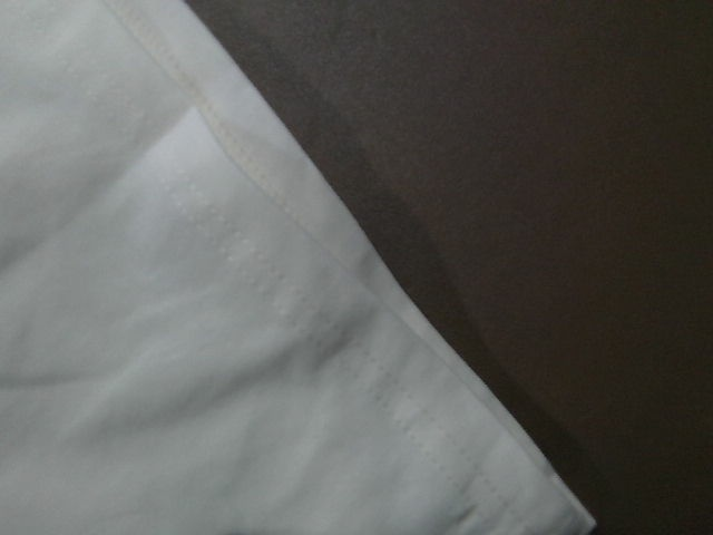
### How far into the scene is the spot at (548, 502), counting from the camera? Give it in millimeters. Tell me briefly.
133 mm.

### How far into the scene is the spot at (135, 394), counting from the camera? Give it in millimeters. Tell me briefly.
136 mm.

### How far into the scene is the spot at (55, 429), counting from the camera? Give it in millimeters. Tell me briefly.
138 mm.

### How far into the scene is the spot at (3, 401), counting from the camera? Give it in millimeters. Tell me briefly.
137 mm.

